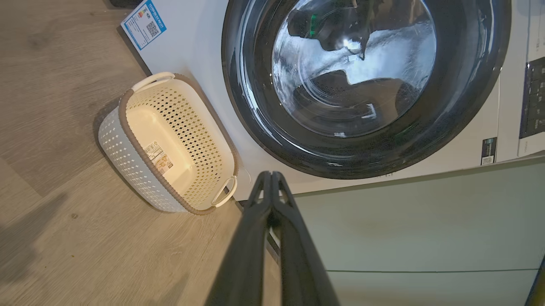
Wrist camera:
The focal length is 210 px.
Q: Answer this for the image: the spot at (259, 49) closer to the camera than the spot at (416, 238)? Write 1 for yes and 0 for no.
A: 1
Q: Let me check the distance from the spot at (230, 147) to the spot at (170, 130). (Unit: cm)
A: Around 17.2 cm
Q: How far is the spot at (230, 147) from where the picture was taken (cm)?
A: Around 57.4 cm
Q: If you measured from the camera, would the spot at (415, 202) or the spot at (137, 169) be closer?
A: The spot at (137, 169)
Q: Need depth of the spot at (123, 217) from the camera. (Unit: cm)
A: Around 42.6 cm
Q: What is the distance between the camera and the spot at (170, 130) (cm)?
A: Around 56.9 cm
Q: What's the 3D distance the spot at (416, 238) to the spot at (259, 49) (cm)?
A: Around 64.7 cm
